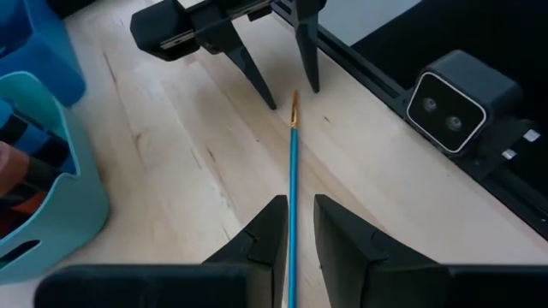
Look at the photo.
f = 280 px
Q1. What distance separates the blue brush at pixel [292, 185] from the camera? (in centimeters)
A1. about 19.5 centimetres

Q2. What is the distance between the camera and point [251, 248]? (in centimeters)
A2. about 6.4 centimetres

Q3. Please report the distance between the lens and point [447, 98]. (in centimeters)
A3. about 15.5 centimetres

